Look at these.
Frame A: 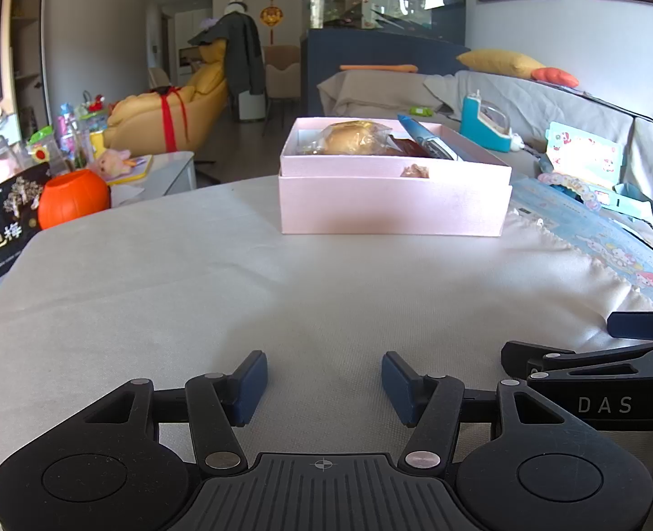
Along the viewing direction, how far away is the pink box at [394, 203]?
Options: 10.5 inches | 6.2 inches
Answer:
10.5 inches
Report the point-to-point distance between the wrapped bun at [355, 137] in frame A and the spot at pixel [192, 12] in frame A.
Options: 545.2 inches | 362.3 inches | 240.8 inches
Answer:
240.8 inches
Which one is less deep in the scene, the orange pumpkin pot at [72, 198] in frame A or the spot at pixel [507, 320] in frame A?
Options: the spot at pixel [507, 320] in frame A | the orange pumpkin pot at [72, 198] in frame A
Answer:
the spot at pixel [507, 320] in frame A
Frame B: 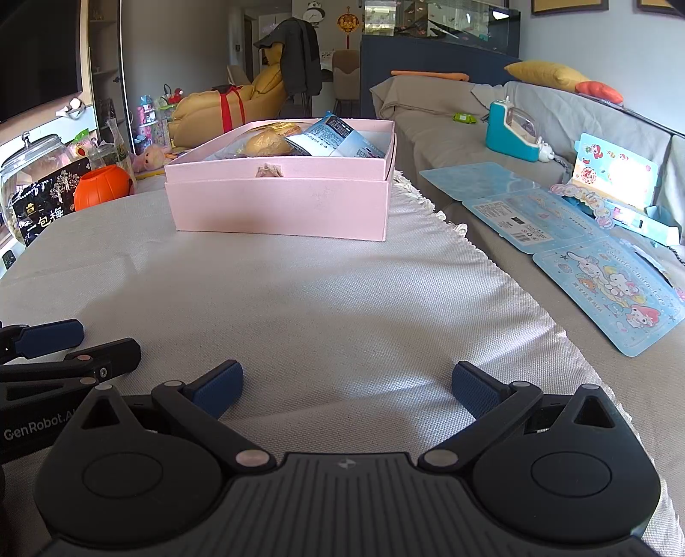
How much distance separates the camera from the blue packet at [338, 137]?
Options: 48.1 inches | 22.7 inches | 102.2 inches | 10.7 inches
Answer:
10.7 inches
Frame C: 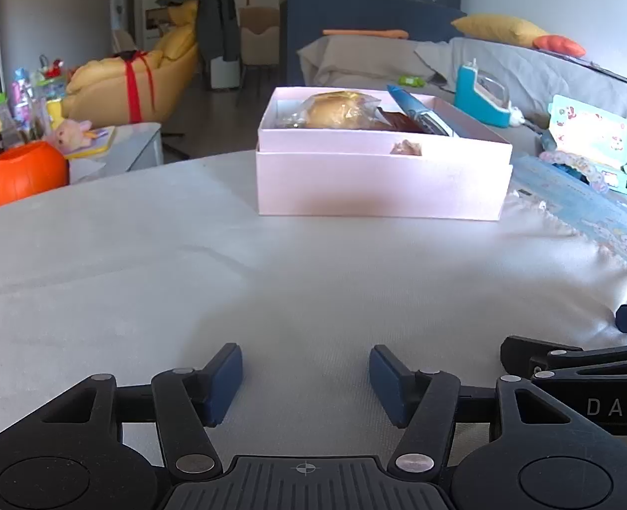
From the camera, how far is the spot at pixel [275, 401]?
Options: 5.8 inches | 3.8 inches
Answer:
5.8 inches
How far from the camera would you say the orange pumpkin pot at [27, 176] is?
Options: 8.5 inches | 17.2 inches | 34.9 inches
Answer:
17.2 inches
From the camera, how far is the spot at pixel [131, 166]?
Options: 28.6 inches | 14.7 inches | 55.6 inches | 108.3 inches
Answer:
28.6 inches
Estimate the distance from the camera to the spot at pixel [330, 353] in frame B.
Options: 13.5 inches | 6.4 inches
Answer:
6.4 inches
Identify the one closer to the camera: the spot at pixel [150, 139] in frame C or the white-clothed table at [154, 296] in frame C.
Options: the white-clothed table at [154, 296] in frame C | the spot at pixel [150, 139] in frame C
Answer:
the white-clothed table at [154, 296] in frame C
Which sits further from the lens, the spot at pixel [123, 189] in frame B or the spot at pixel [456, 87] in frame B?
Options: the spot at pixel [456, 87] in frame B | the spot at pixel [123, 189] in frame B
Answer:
the spot at pixel [456, 87] in frame B
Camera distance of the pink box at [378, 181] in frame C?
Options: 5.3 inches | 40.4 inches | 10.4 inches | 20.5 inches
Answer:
10.4 inches
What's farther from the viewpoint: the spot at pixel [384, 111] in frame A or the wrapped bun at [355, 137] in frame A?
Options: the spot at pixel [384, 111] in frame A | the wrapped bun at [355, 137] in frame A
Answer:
the spot at pixel [384, 111] in frame A
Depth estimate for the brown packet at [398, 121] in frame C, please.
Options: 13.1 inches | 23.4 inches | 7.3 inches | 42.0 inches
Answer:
13.1 inches
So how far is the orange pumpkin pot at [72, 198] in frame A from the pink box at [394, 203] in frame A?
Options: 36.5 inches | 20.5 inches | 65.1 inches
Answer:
20.5 inches
